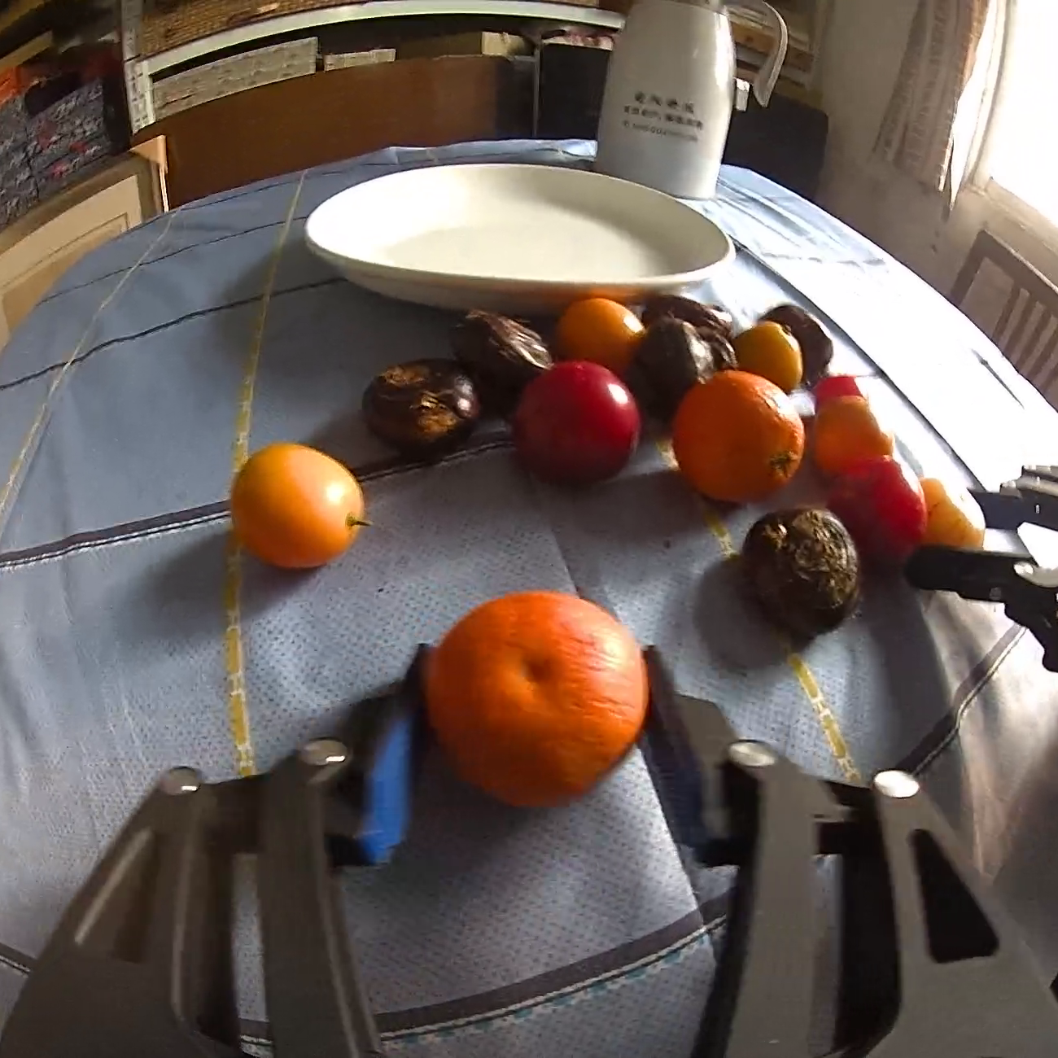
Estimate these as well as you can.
Which of the red apple near (577, 417) and the white plate near (451, 237) is at the front, depth-wise?
Answer:
The red apple.
How far away does the large orange near (536, 684) sit from the point where this was shot? A rough figure will do.
Answer:
3 in.
Can the hand, opened 1 in, get around the red apple near (577, 417)? Reply YES or NO.
Answer:
NO.
